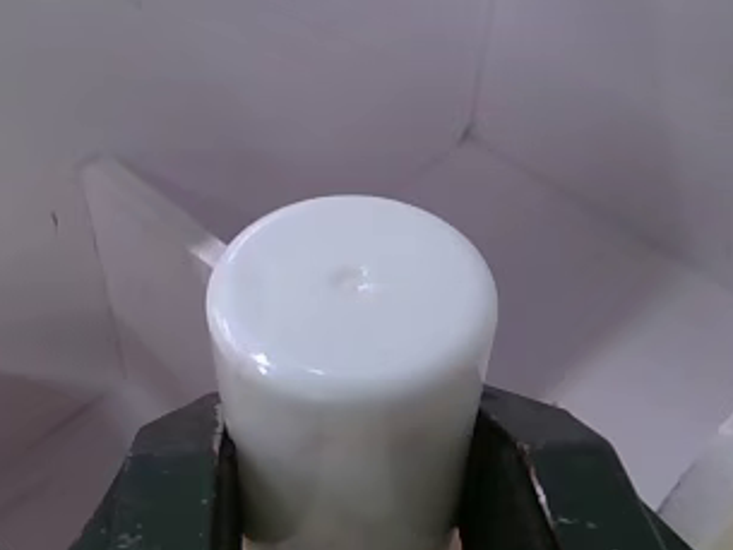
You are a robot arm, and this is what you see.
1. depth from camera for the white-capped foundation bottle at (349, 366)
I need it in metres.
0.074 metres
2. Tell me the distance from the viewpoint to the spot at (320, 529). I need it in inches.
3.3 inches
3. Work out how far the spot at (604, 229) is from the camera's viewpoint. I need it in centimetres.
24.1 centimetres
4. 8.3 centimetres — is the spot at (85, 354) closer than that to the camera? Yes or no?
No
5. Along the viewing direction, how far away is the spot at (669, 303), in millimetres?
226 millimetres
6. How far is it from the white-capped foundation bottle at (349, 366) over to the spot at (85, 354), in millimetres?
117 millimetres
